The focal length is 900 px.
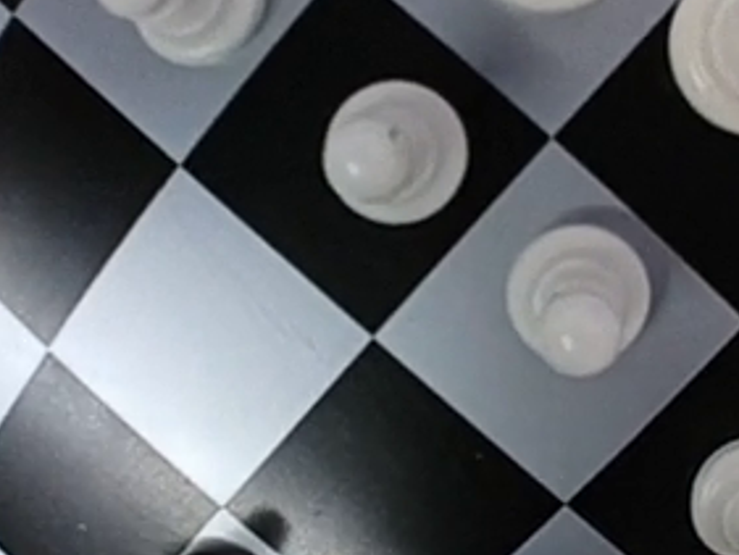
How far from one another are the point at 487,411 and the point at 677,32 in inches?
1.93

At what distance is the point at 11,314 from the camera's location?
4.55 inches

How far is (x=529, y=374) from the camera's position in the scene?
10.4 cm

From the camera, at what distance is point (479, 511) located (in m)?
0.109

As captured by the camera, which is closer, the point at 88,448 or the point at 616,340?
the point at 616,340

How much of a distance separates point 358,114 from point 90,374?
0.050 m

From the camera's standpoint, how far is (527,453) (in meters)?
0.106

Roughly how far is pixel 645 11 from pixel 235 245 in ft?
0.181

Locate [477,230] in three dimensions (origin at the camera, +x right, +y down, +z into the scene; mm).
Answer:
(12, -5, 102)

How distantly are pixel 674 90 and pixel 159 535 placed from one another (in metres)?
0.087

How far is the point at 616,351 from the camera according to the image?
9.6 cm

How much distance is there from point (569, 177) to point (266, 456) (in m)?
0.051

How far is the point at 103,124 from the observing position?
108 millimetres

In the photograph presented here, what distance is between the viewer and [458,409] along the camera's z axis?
107 mm

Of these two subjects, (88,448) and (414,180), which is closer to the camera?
(414,180)

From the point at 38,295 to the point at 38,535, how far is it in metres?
0.036

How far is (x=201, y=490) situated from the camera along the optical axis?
0.378 feet

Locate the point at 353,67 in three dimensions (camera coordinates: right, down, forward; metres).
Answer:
(-0.002, -0.024, 0.102)

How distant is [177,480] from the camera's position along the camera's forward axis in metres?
0.115

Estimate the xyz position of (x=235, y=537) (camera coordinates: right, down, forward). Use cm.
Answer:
(-1.8, 3.4, 11.6)
